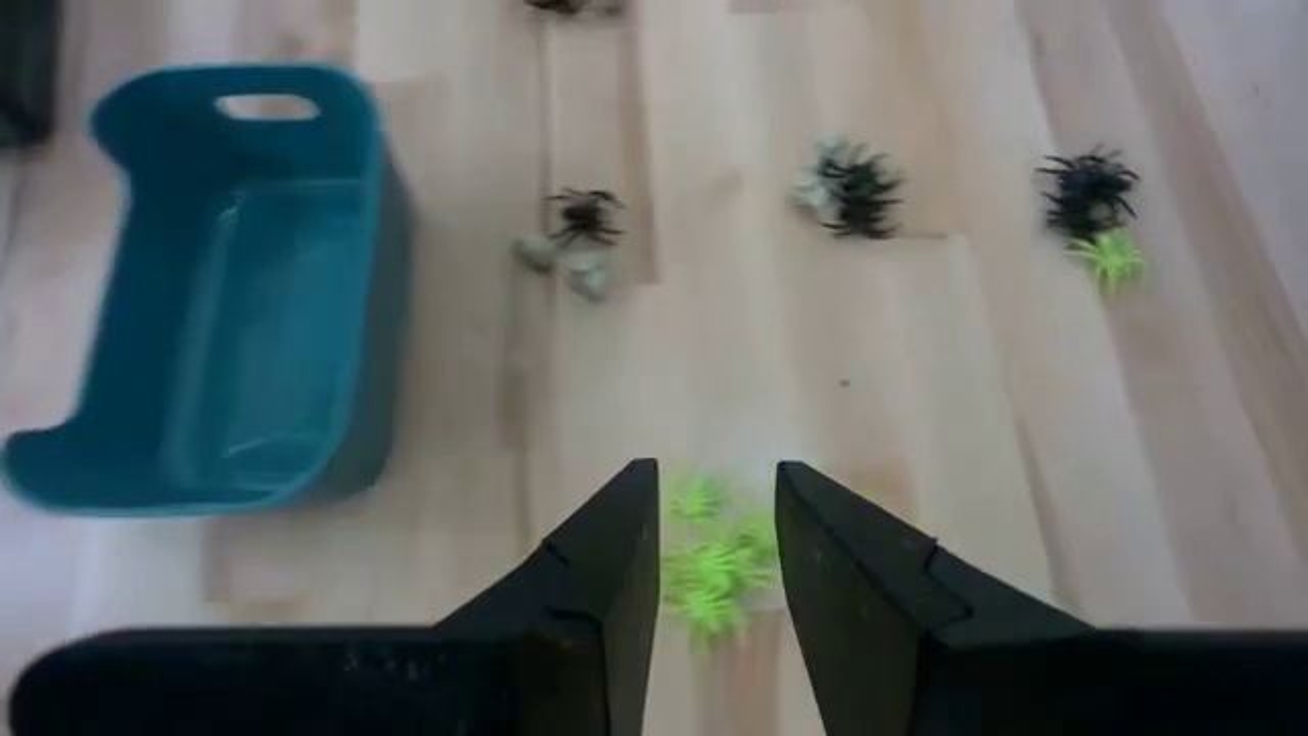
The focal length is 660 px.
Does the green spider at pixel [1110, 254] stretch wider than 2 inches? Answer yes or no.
no

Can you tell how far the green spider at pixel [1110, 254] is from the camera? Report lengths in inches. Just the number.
10.5

